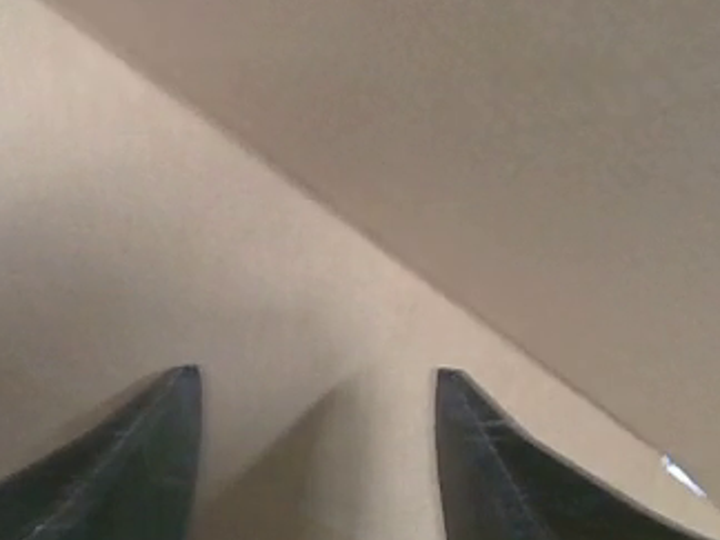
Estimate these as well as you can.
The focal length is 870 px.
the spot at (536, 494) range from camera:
90 mm
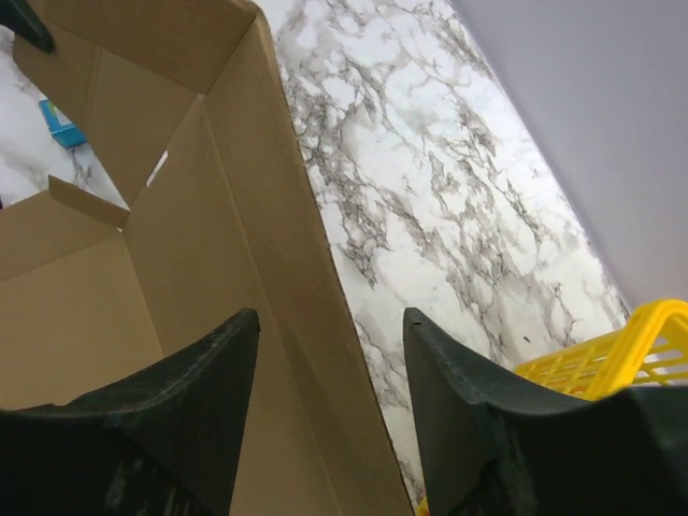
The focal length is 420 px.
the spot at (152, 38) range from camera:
154 mm
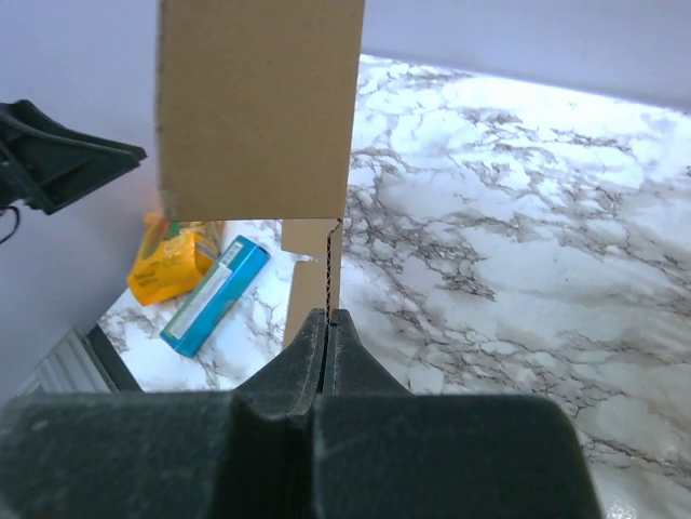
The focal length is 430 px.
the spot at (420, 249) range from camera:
556 mm
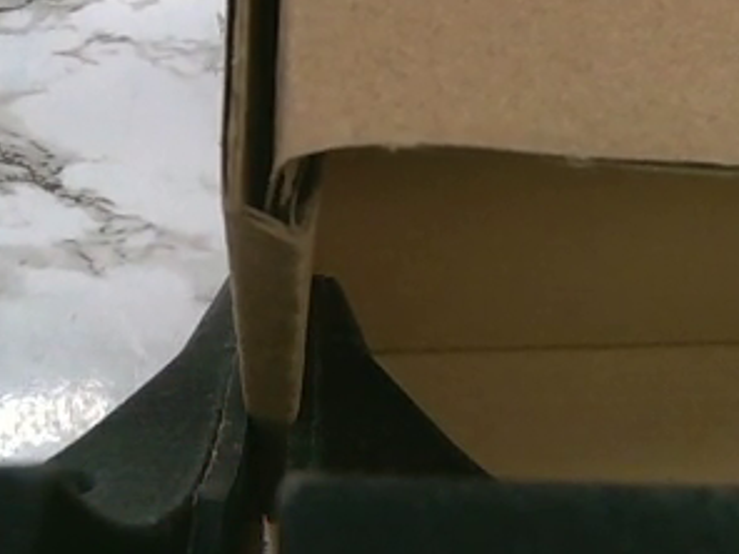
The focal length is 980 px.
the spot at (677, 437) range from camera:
249 mm
